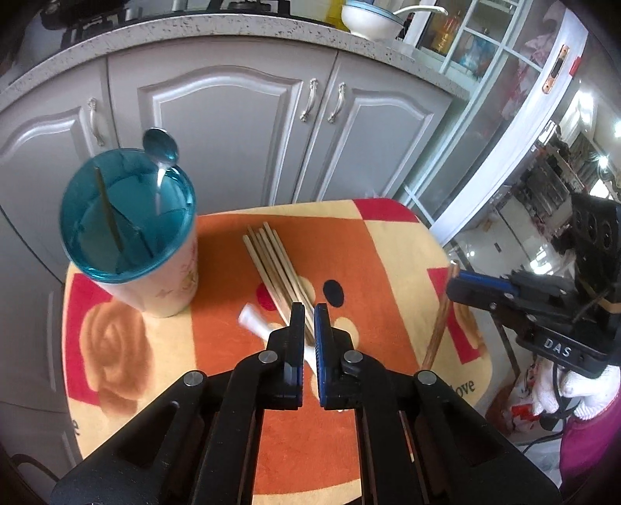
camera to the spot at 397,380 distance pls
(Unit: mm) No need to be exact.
70

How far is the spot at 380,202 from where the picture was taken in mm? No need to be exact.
414

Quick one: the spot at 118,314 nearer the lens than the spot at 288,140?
Yes

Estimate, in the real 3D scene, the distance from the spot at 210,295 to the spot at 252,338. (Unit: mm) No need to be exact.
66

